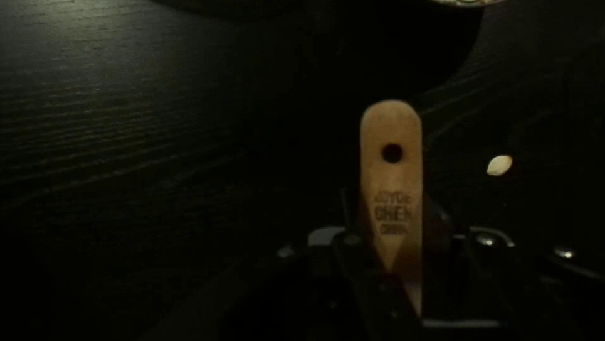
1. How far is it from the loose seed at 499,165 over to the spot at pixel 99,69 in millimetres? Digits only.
271
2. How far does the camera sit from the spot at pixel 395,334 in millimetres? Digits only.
84
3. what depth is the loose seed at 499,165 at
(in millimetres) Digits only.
317
